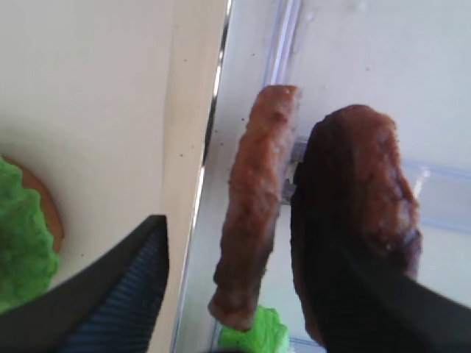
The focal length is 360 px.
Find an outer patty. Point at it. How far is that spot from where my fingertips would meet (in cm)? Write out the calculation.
Where the fingertips would meet: pixel (236, 238), depth ≈ 12.2 cm
Outer patty: pixel (266, 146), depth ≈ 10.4 cm
Forward = object depth − fingertip depth = 10.4 − 12.2 = -1.8 cm
Right of the fingertips ≈ 0.9 cm
Down from the fingertips ≈ -3.1 cm
Total distance = √(forward² + right² + down²) = √((-1.8)² + 0.9² + (-3.1)²) = 3.7 cm
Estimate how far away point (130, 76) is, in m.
0.18
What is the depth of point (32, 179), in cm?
19.1
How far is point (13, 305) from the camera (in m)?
0.20
